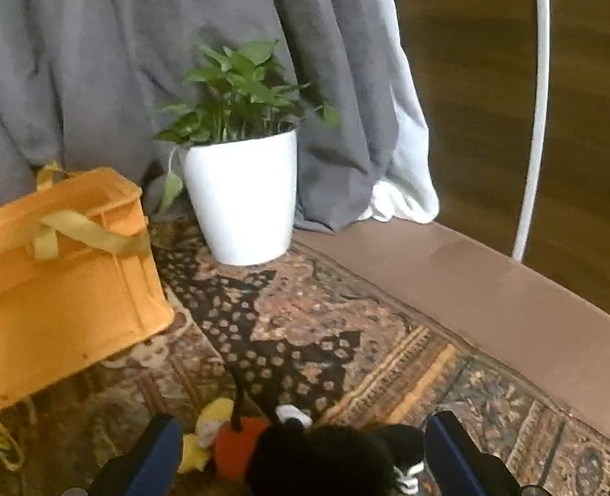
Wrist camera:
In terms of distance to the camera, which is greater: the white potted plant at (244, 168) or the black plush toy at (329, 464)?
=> Ranking the white potted plant at (244, 168) and the black plush toy at (329, 464) by depth, the farther comes out as the white potted plant.
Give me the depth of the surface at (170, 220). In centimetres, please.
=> The camera is separated from the surface at (170, 220) by 56.1 centimetres.
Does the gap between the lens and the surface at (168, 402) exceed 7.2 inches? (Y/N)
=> Y
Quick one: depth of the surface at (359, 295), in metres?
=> From the viewpoint of this photo, the surface at (359, 295) is 0.398 metres away.
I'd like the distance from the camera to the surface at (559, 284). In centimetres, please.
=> The distance between the lens and the surface at (559, 284) is 40.4 centimetres.
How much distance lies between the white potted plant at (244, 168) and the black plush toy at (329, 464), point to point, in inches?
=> Going straight from the white potted plant at (244, 168) to the black plush toy at (329, 464) covers 12.1 inches.
